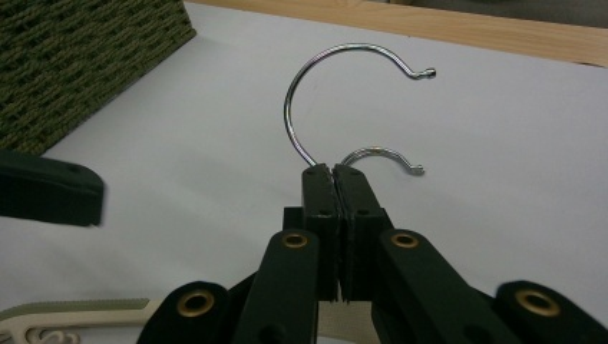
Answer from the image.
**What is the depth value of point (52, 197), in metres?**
0.104

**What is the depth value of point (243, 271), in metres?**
0.176

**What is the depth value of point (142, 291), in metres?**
0.177

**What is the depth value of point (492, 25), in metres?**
0.315

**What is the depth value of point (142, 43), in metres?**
0.299

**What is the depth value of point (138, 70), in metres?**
0.305

